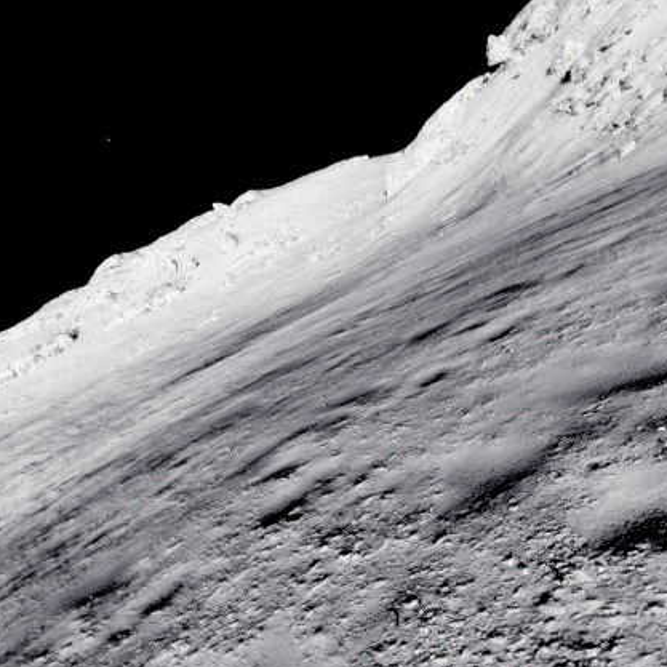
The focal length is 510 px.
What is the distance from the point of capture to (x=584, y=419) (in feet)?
13.7

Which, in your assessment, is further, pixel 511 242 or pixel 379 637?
pixel 511 242

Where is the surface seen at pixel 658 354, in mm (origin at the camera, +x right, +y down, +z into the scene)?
(2870, 193, 4750)

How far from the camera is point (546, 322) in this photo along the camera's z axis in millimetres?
7084

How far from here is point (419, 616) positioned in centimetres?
291

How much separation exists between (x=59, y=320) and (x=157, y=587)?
261 ft

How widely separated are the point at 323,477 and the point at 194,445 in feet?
18.2

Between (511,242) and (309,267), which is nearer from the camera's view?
(511,242)

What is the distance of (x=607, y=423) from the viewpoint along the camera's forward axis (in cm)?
400

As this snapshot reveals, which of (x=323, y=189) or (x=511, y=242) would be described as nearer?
(x=511, y=242)

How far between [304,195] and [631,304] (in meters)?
69.7

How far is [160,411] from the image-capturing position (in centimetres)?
1992

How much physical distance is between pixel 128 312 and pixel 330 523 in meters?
65.3

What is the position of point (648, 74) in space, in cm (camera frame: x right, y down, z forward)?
(1816, -1501, 3131)

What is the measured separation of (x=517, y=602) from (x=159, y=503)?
21.0 feet

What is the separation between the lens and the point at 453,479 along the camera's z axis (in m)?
4.19

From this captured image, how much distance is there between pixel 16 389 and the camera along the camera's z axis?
192ft

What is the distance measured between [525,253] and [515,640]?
39.1 feet

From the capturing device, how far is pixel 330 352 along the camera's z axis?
1254cm

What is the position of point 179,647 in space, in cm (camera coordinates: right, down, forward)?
(-116, 236, 373)

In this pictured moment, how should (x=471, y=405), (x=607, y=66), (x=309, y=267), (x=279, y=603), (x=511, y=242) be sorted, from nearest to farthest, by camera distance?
(x=279, y=603) → (x=471, y=405) → (x=511, y=242) → (x=607, y=66) → (x=309, y=267)

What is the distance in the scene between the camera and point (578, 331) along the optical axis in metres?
6.24

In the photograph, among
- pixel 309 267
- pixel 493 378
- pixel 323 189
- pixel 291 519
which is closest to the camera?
pixel 291 519
